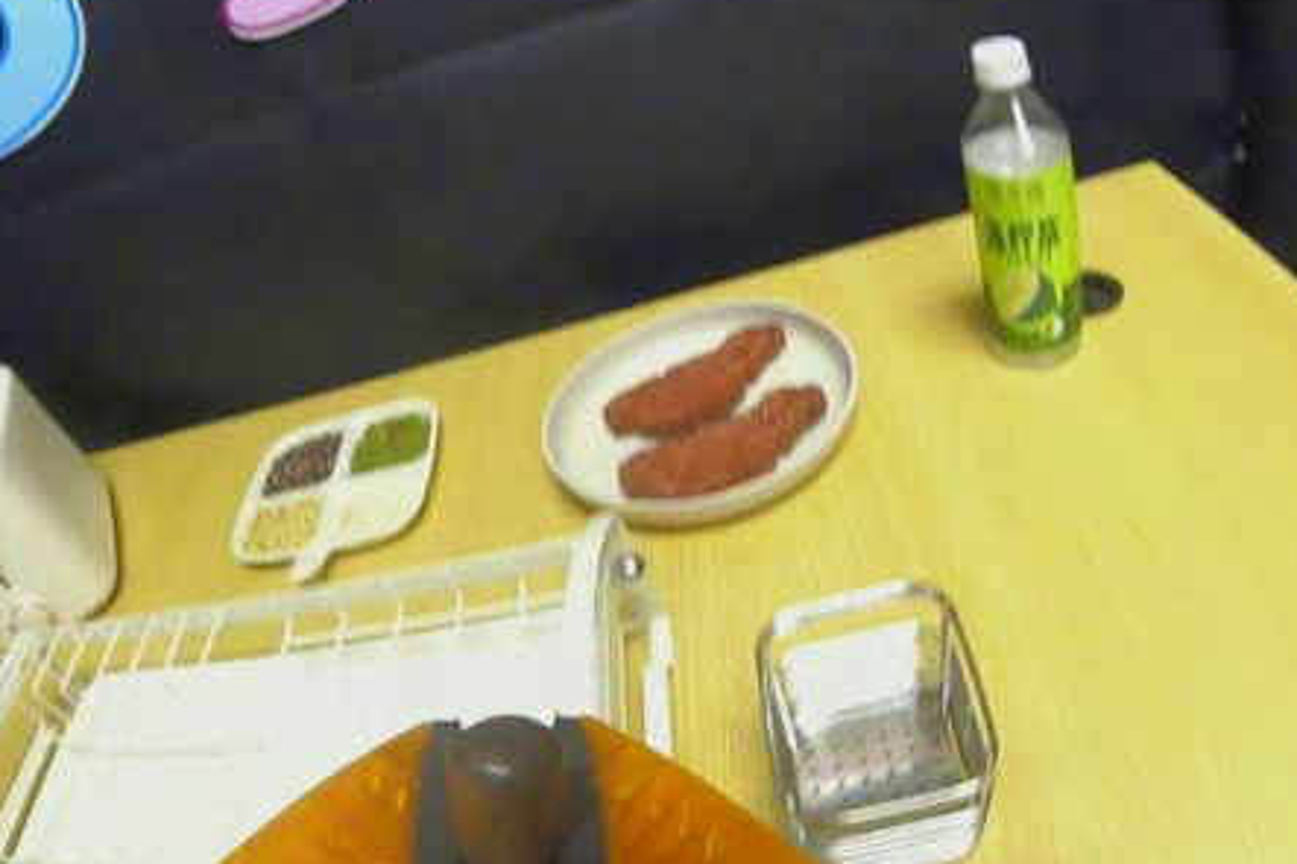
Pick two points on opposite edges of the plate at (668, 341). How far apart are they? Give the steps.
Real span ≈ 19.9 cm
Opposite edges: (552, 466), (855, 365)
Span in the image = √((855 - 552)² + (466 - 365)²) = 319 px
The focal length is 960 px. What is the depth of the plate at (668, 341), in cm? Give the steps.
Distance from the camera = focal length · real span / span in the image = 960 · 19.9 / 319 = 59.9 cm
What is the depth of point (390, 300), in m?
0.837
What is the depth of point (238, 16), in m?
0.693
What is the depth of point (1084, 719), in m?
0.306
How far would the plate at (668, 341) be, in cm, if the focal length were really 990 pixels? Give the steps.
Distance from the camera = focal length · real span / span in the image = 990 · 19.9 / 319 = 61.8 cm
